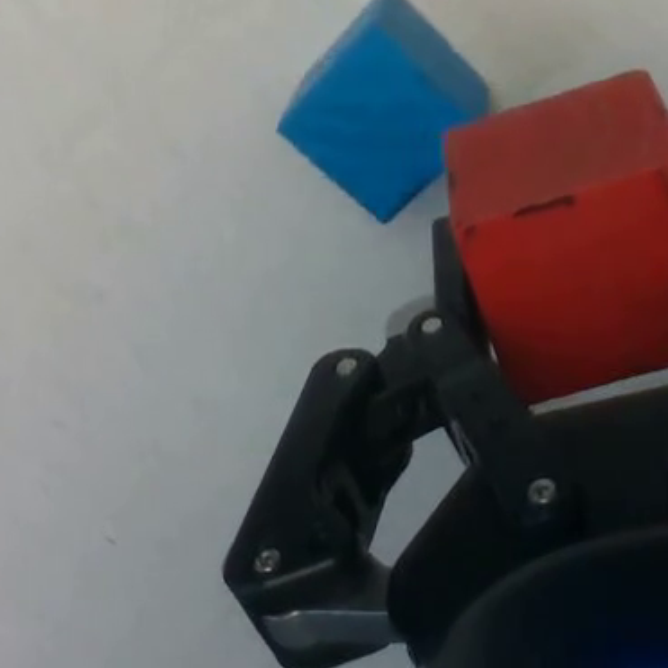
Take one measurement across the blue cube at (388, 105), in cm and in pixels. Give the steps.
Real size ≈ 6.4 cm
Endpoints: (326, 176), (446, 42)
Size in pixels = √((446 − 326)² + (176 − 42)²) = 180 px
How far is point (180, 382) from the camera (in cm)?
47.4
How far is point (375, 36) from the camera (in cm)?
33.9
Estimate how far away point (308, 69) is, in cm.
39.5
